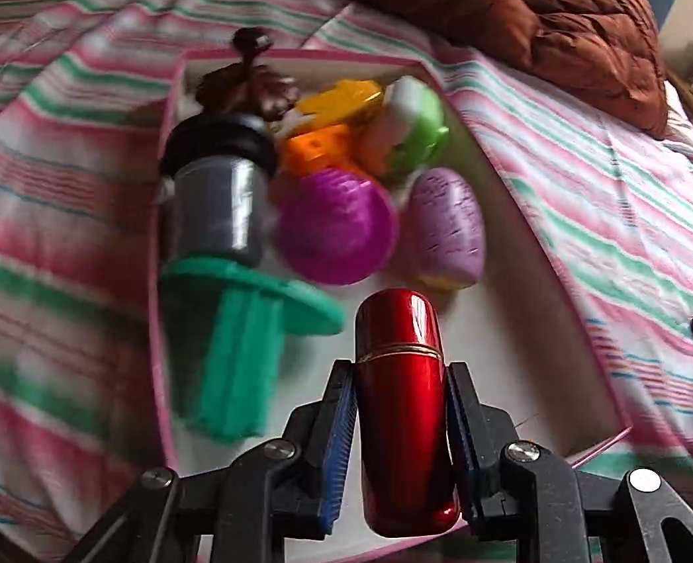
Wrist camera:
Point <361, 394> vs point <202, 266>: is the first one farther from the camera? no
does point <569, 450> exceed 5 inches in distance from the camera yes
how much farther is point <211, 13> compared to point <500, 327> I'd say 5.2 inches.
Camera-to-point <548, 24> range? I'd say 18.3 inches.
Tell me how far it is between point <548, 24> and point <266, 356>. Around 24.3 inches.
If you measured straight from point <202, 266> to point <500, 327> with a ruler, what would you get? Looks like 5.8 inches.
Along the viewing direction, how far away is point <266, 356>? Roughly 5.5 inches from the viewpoint.
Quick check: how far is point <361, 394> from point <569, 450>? That's roughly 5.3 inches.
